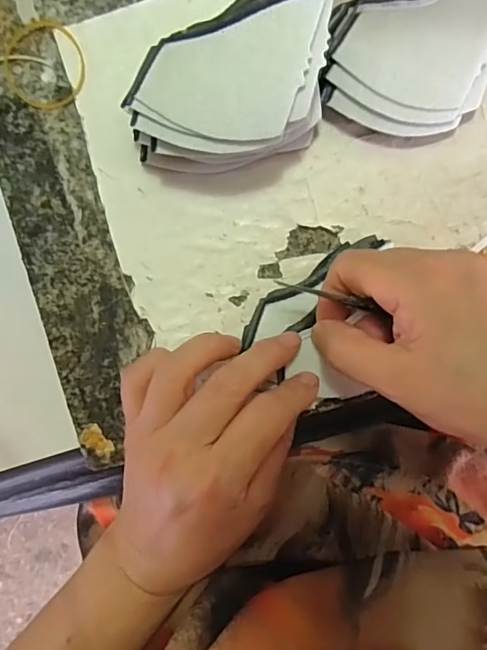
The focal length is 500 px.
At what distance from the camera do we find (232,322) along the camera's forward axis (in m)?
0.294

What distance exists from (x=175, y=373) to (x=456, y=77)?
0.688 ft

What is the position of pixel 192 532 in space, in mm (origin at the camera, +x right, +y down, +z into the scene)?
(-24, 98, 240)

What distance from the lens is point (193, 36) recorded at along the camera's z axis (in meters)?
0.236

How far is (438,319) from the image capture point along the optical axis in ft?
0.682

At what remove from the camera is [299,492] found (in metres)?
0.350

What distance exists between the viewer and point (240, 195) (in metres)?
0.288

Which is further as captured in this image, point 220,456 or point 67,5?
point 67,5

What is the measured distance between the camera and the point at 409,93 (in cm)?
26.3

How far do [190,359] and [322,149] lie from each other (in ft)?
0.462

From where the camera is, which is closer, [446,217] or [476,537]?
[446,217]

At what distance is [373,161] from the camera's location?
0.939 feet

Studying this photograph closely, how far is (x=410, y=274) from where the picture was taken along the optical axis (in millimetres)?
215

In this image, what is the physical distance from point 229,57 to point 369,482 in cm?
28.6

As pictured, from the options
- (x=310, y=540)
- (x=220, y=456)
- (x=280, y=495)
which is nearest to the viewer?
(x=220, y=456)

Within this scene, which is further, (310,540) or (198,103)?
(310,540)

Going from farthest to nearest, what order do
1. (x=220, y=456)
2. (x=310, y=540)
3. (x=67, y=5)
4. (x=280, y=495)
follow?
(x=280, y=495) > (x=310, y=540) > (x=67, y=5) > (x=220, y=456)

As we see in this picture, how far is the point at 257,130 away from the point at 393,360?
0.125 metres

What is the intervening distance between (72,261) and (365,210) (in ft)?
0.564

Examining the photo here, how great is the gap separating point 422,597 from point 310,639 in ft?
0.194

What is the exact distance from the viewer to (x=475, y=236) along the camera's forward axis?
0.950 feet

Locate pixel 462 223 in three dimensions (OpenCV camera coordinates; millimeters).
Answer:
(125, -58, 290)

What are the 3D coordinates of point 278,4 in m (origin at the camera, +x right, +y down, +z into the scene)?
(0.016, -0.149, 0.233)
